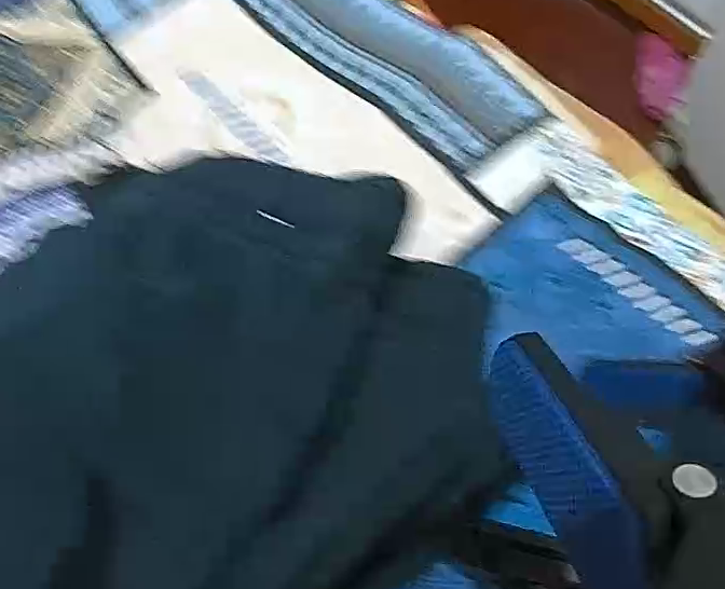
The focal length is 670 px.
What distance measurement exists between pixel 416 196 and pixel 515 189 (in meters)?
0.054

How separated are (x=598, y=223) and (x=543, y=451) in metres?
0.260

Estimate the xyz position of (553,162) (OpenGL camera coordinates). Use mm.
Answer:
(109, 69, -357)

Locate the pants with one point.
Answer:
[180,410]

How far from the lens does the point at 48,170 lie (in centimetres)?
37.2

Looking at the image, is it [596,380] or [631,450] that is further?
[596,380]

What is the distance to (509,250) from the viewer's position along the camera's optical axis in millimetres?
328

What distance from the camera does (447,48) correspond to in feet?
1.297

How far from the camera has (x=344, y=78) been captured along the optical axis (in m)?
0.390

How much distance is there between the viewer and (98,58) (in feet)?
1.418

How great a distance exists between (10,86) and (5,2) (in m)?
0.139

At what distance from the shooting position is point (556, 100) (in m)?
0.390

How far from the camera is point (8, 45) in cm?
42.9

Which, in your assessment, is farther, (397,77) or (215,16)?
(215,16)

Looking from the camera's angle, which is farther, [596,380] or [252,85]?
[252,85]

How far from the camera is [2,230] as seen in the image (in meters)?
0.345

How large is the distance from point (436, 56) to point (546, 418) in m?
0.336

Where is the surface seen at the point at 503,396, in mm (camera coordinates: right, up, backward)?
(26, -19, -117)
